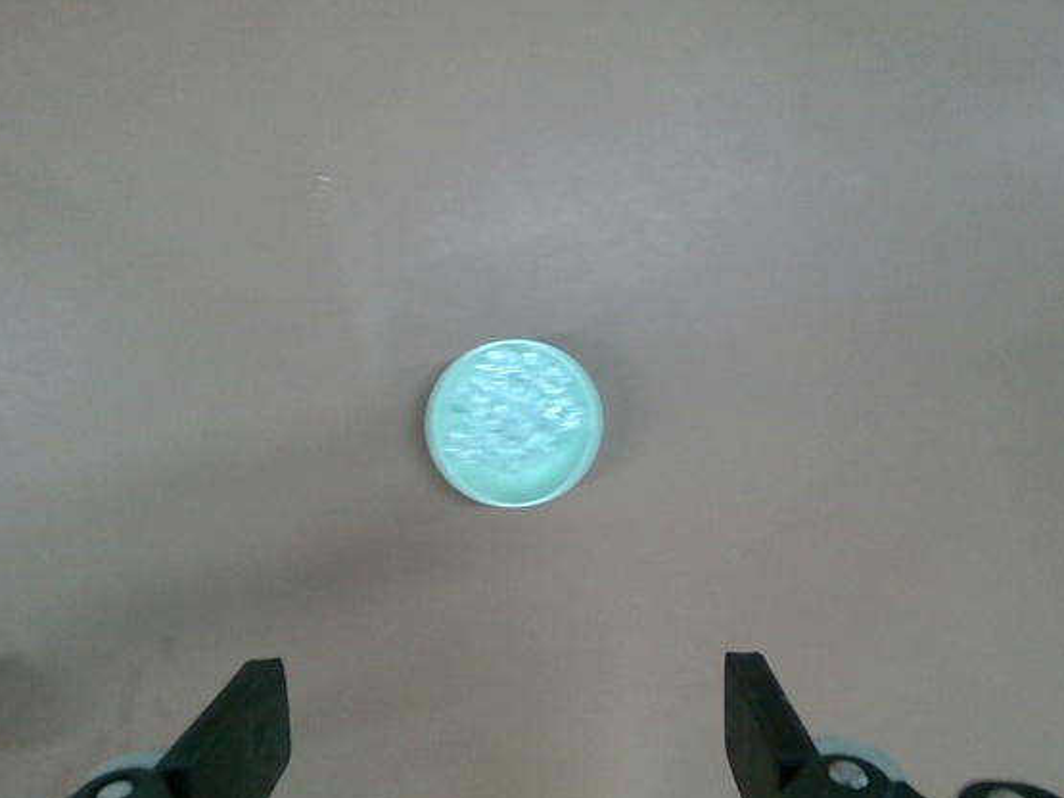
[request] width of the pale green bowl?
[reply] 14 centimeters
